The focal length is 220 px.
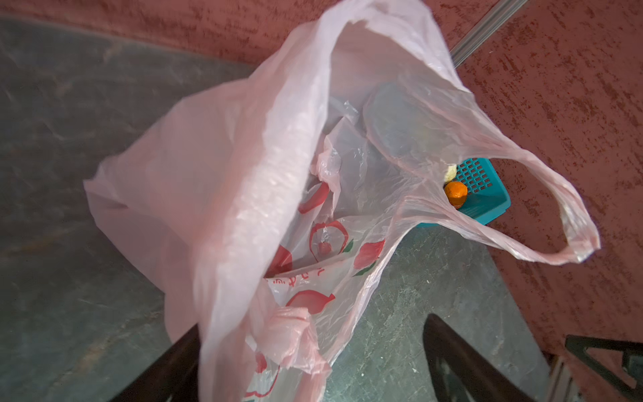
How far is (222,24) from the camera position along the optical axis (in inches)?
13.98

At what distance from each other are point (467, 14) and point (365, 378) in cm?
71.4

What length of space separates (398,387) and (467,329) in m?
0.202

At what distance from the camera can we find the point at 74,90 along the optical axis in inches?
9.96

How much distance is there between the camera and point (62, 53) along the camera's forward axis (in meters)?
0.262

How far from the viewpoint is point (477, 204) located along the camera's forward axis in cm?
50.7

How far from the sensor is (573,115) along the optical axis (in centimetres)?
47.0

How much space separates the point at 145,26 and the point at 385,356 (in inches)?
21.85

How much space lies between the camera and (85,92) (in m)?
0.258

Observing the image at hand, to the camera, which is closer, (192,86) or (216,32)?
(192,86)

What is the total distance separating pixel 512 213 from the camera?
57.2cm

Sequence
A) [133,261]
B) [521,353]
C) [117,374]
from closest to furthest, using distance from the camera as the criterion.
[117,374], [133,261], [521,353]

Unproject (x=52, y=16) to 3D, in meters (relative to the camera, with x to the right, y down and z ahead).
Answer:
(-0.325, -0.208, 0.274)

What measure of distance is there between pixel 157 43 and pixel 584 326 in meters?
0.965

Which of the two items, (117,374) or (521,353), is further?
(521,353)

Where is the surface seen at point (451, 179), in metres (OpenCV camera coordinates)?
(0.308, -0.044, 0.524)

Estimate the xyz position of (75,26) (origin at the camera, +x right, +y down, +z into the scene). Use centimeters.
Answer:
(-30.5, -20.2, 28.1)

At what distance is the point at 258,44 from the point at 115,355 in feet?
1.452

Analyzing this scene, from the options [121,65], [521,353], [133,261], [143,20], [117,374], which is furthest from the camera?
[521,353]

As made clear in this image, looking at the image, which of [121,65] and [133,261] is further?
[121,65]

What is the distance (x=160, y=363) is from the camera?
65 mm

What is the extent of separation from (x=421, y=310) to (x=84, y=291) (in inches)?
16.90

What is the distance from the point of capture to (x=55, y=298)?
7.32 inches
